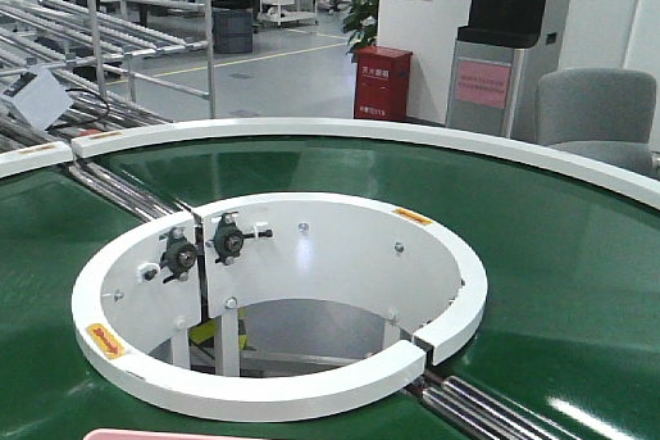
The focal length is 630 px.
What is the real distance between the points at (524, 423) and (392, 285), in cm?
49.4
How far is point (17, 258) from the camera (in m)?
1.112
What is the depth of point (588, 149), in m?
2.214
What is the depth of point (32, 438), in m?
0.724
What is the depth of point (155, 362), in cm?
77.7
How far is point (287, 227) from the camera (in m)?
1.260
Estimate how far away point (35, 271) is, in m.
1.073
